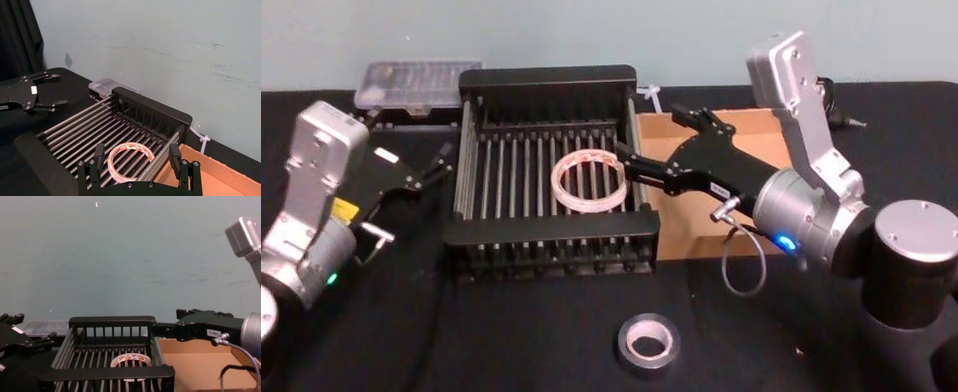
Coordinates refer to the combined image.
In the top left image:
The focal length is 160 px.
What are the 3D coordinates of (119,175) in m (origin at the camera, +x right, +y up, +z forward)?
(-0.021, -0.133, 0.282)

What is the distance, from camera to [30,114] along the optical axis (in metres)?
0.303

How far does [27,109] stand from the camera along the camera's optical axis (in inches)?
11.34

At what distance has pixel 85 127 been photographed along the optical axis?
0.385 m

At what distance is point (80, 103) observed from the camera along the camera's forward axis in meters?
0.529

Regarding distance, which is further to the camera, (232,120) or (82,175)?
(232,120)

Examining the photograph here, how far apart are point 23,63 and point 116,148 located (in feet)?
2.763

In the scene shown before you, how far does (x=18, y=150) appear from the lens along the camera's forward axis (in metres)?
0.254

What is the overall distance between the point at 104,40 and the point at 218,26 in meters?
0.358

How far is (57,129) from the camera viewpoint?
0.334 metres

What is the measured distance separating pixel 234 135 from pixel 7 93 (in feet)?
1.591

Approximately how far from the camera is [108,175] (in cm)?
30.7

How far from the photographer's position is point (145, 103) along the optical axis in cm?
37.8

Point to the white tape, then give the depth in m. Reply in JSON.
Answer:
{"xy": [130, 144], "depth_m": 0.347}

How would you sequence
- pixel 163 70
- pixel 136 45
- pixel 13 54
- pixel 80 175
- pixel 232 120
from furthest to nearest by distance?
1. pixel 13 54
2. pixel 136 45
3. pixel 163 70
4. pixel 232 120
5. pixel 80 175

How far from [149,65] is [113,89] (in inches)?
4.88

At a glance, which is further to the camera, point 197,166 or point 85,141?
point 85,141

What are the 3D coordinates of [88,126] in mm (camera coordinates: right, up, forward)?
(-105, -62, 390)
